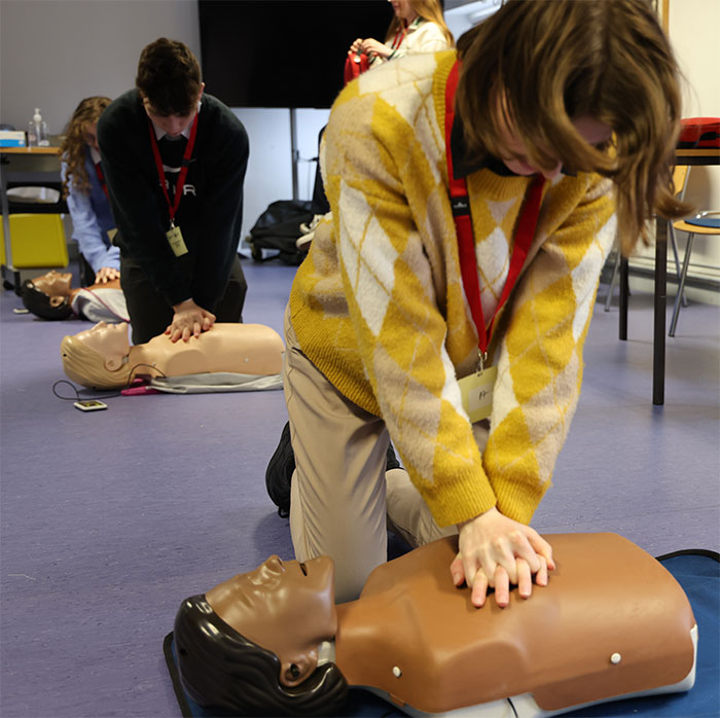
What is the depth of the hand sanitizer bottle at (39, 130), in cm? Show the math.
Edges: (37, 107), (38, 147)
True size ≈ 28.9 cm
Size in the image = √((38 − 37)² + (147 − 107)²) = 40 px
Focal length ≈ 850 px
Depth = focal length × true size / size in the image = 850 × 28.9 / 40 = 614.1 cm
